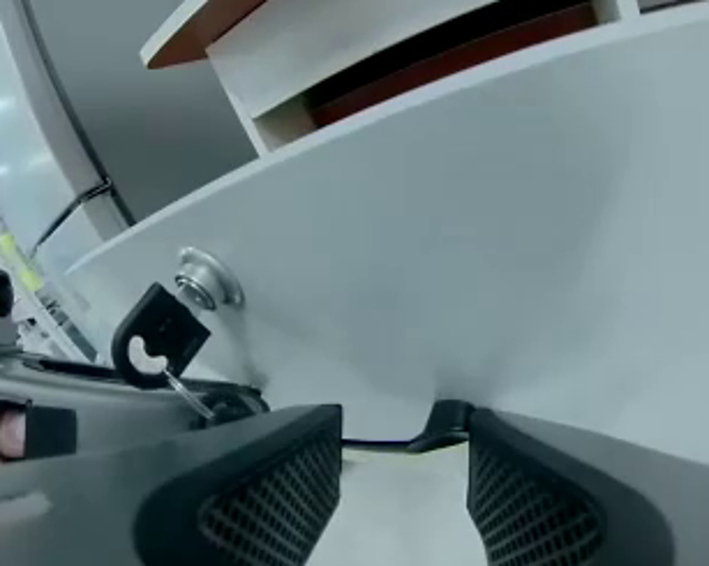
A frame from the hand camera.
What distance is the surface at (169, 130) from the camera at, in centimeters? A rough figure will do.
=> approx. 52 centimeters
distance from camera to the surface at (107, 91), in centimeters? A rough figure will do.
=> approx. 43 centimeters
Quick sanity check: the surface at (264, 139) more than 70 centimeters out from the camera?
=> nope
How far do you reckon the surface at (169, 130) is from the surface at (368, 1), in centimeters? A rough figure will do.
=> approx. 45 centimeters
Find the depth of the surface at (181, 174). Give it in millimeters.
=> approx. 536 millimeters
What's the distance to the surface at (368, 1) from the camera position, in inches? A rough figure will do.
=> approx. 8 inches
